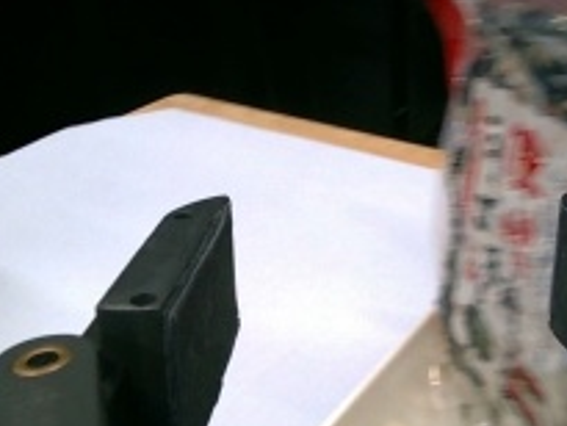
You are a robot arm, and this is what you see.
How much farther away does the surface at (x=435, y=70) sit than the surface at (x=53, y=244) (cm)?
135.1 cm.
Quick one: depth of the surface at (x=565, y=338) (cm)?
9.5 cm.
i need the depth for the surface at (x=175, y=344)
Use cm.
7.2 cm.
What is the depth value of the surface at (x=319, y=302) (cm)?
41.1 cm.
camera to the surface at (x=277, y=98) distance pls
Use cm.
180.2 cm.
Find the real distance, not the image one, between the surface at (x=277, y=98) and the surface at (x=175, y=344). Use cm.
176.7 cm.
